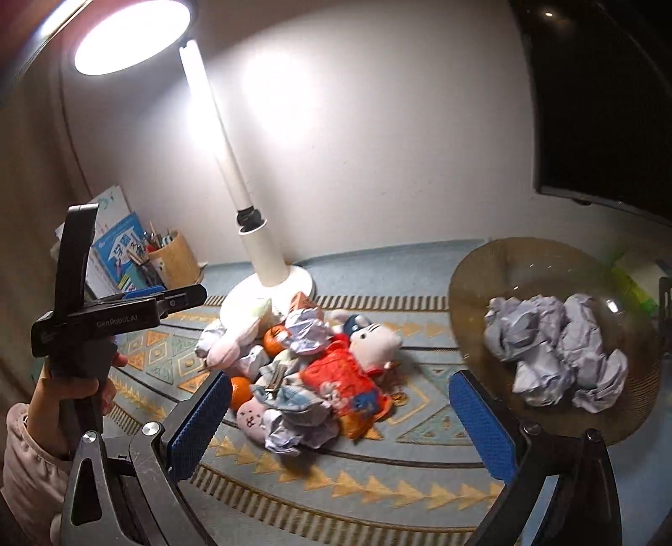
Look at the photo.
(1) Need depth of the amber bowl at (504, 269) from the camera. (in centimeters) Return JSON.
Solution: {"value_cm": 28.9}
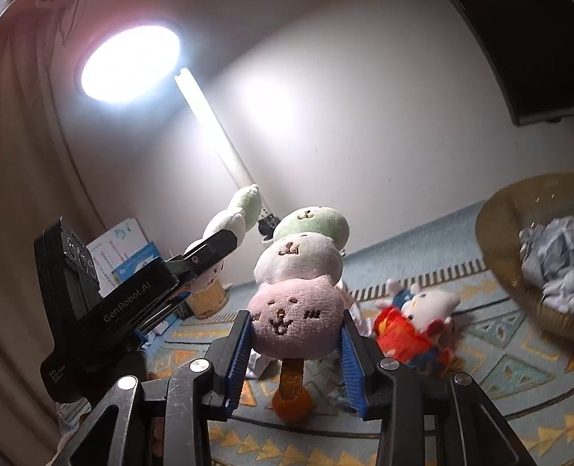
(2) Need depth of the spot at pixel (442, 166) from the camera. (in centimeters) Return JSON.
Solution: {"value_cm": 31.0}
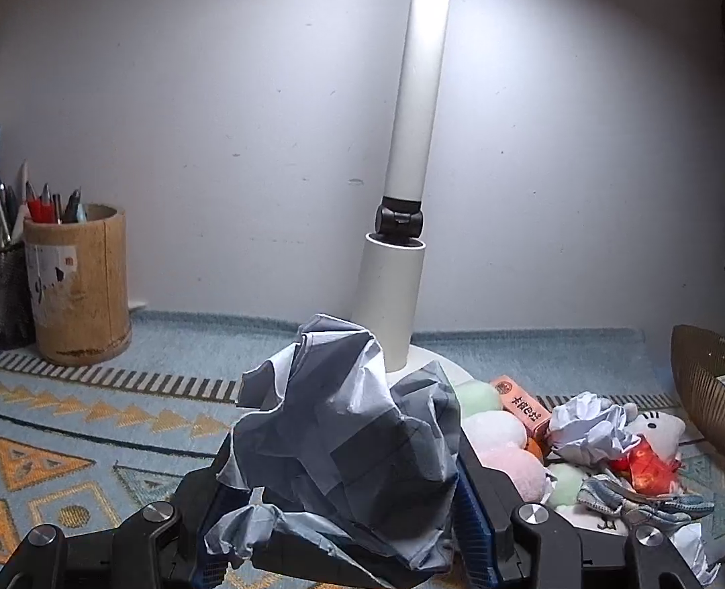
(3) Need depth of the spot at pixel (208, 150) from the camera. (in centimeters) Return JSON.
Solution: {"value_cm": 33.2}
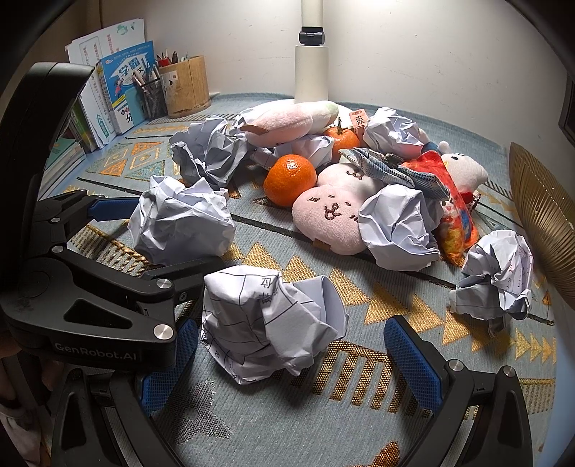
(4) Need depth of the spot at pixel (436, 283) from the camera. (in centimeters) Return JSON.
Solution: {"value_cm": 12.7}
